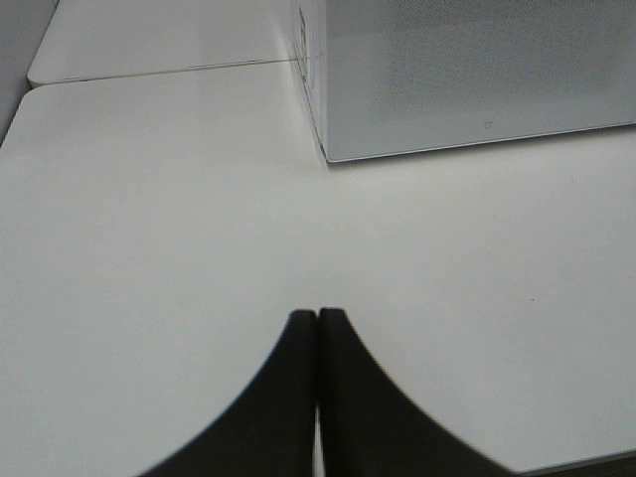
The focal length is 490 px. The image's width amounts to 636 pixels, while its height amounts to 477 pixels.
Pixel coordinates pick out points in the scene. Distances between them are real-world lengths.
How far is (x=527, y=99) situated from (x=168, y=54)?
47.6cm

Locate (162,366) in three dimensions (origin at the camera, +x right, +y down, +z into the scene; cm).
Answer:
(-11.8, 11.4, 37.8)

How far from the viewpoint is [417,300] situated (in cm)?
40.9

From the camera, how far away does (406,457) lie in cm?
6.2

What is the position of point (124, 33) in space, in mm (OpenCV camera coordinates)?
(-285, -273, 736)

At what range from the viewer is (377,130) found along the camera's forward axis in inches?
19.22

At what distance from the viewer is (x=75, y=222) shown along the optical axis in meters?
0.483

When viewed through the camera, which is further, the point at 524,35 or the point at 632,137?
the point at 632,137

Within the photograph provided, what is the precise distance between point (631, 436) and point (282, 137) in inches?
16.34

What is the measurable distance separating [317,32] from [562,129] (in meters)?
0.286

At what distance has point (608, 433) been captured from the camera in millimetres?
336

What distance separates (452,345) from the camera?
382mm

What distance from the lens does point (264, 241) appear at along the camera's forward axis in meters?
0.457

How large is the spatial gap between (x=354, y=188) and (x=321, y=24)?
6.38 inches

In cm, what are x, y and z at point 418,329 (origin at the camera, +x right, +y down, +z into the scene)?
(8.2, 9.0, 39.2)

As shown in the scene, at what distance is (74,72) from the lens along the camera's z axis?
668 mm

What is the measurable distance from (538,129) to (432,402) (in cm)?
31.8

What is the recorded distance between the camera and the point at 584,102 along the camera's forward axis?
502 millimetres

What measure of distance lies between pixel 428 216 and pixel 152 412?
11.46 inches

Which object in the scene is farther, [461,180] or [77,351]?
[461,180]

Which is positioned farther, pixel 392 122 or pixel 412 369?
pixel 392 122
